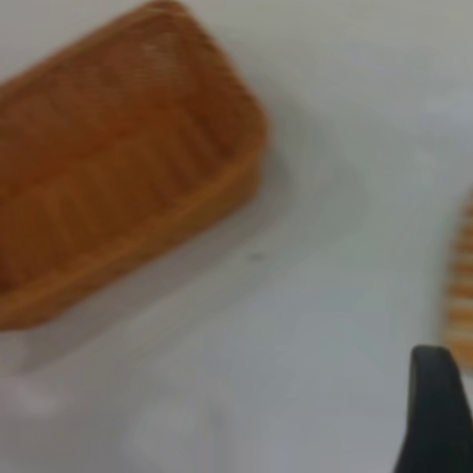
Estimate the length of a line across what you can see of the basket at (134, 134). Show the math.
Real size ≈ 17.1 cm
Edges: (40, 65), (153, 256)
Apparent size = sqrt((153 - 40)^2 + (256 - 65)^2) = 222 px
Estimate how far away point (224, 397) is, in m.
0.44
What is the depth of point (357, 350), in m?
0.44
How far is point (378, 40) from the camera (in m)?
0.57
